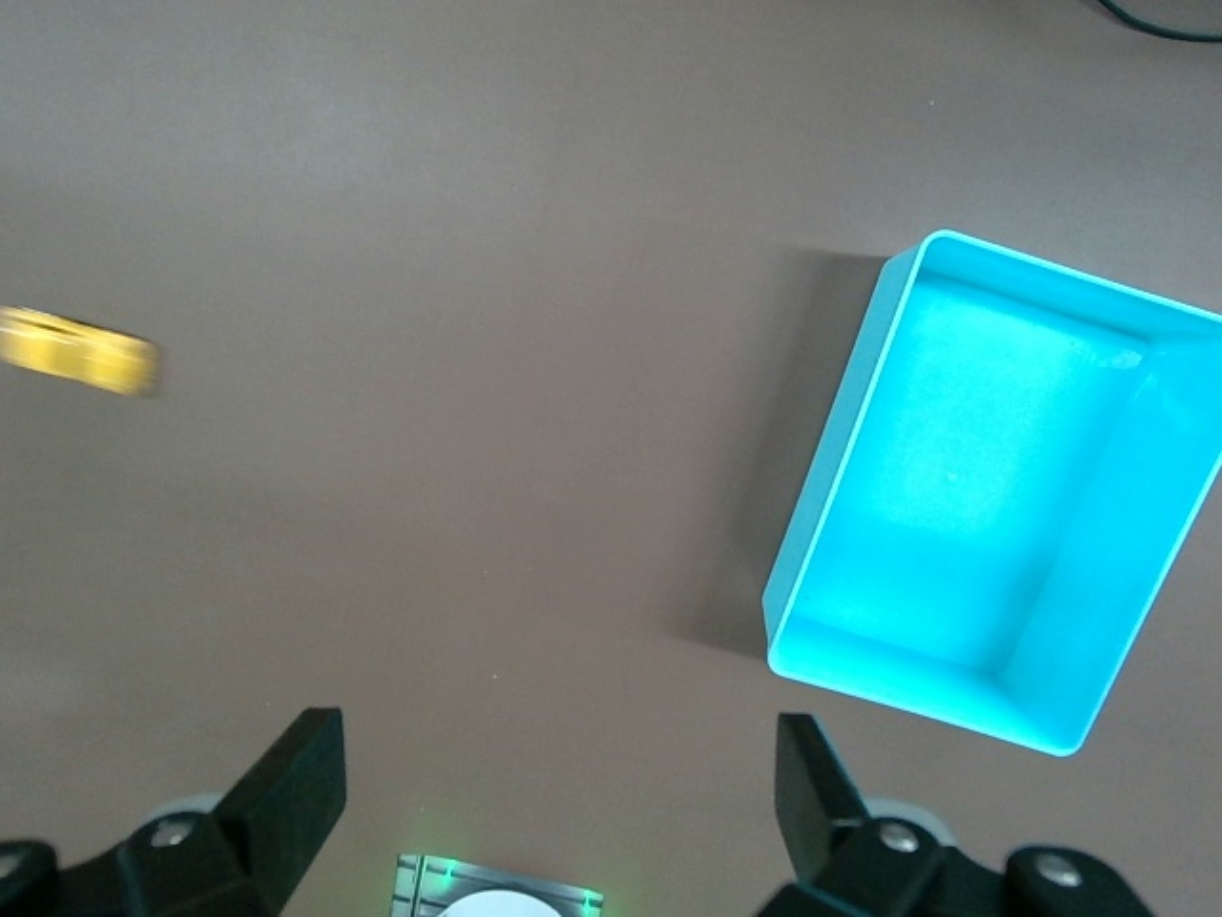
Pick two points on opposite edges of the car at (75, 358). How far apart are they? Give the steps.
Actual size ≈ 4.8 cm
Edges: (70, 379), (85, 324)
Size in the image = √((85 - 70)² + (379 - 324)²) = 57 px
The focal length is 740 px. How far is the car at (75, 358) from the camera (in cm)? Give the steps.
Depth = focal length · actual size / size in the image = 740 · 4.8 / 57 = 62.3 cm
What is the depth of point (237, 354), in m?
0.60
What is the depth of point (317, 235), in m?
0.58
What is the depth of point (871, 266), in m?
0.57
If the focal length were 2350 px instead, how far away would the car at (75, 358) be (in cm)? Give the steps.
Depth = focal length · actual size / size in the image = 2350 · 4.8 / 57 = 197.9 cm
